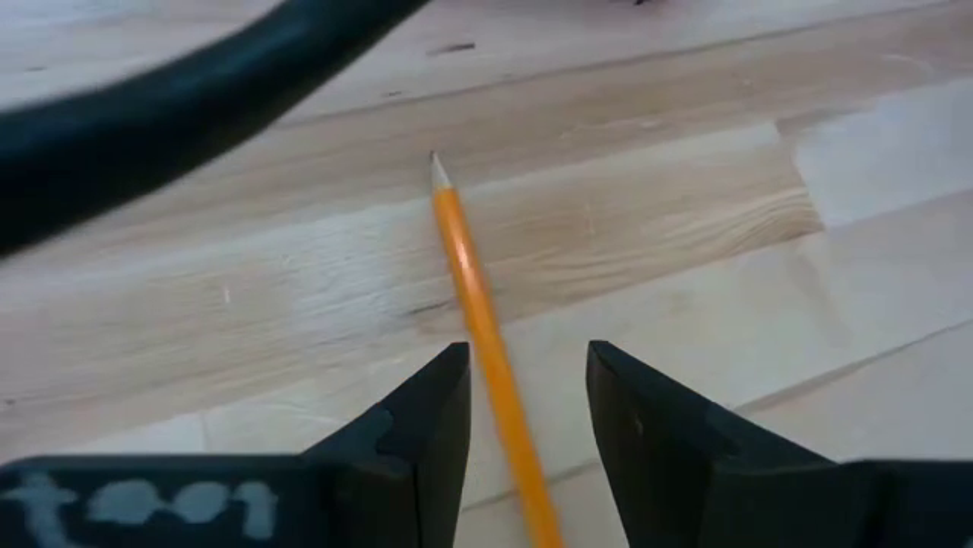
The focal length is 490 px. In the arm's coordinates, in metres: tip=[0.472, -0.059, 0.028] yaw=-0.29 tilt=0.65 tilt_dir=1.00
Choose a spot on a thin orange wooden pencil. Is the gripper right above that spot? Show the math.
Thin orange wooden pencil: at (484, 335)
Where the gripper would land: (506, 375)
Error right in the image: about -0.005 m
Error up in the image: about 0.011 m
Image right, in the arm's axes = (cos(yaw), sin(yaw)) = (cos(-0.29), sin(-0.29)) = (0.958, -0.286)
Image up, in the arm's axes = (-sin(yaw), cos(yaw)) = (0.286, 0.958)
Move = error right * image right + error up * image up = -0.005 * (0.958, -0.286) + 0.011 * (0.286, 0.958) = (-0.002, 0.012) m
Goal = tip + move = (0.472, -0.059) + (-0.002, 0.012) = (0.470, -0.047) m
Length of the move = sqrt((-0.002)^2 + 0.012^2) = 0.012 m
Lined up (within 0.02 m)? 0.012 < 0.02, so yes
